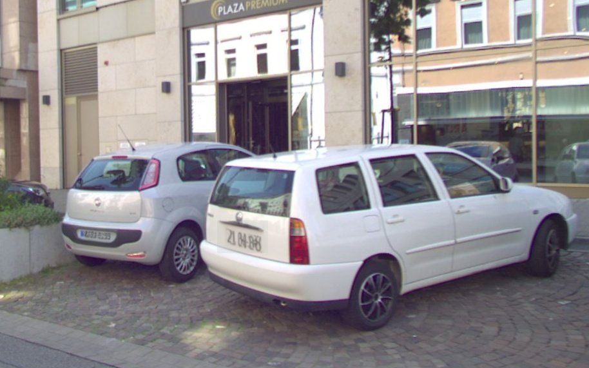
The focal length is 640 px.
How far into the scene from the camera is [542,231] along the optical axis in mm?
6877

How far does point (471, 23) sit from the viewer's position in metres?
36.7

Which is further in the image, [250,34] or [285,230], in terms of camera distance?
[250,34]

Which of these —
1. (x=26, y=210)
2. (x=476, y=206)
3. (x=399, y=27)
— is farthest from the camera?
(x=399, y=27)

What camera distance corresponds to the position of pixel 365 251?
5344 mm

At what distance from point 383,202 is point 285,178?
829 millimetres

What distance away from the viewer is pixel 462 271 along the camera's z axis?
612 cm

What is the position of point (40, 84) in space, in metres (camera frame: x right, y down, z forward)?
(-7.85, -3.03, 18.91)

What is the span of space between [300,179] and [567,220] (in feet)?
10.8

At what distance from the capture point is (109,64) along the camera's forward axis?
17417mm

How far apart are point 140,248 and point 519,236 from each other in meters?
3.70

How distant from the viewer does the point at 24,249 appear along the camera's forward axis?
738cm

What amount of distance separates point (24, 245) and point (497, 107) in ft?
108

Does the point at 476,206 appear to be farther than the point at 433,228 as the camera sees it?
Yes

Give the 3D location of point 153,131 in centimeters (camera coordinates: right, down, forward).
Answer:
(-373, -135, 1671)

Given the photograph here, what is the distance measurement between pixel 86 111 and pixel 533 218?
14.5 meters

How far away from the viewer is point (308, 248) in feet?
16.7

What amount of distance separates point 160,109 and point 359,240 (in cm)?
1210

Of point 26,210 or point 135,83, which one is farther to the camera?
point 135,83

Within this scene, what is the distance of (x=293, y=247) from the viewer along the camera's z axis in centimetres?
512

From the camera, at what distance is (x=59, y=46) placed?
18628 mm

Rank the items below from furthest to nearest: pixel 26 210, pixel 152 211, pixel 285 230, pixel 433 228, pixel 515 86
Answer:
pixel 515 86 → pixel 26 210 → pixel 152 211 → pixel 433 228 → pixel 285 230

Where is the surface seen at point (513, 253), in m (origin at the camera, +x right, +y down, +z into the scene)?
(2.01, 0.63, 6.65)
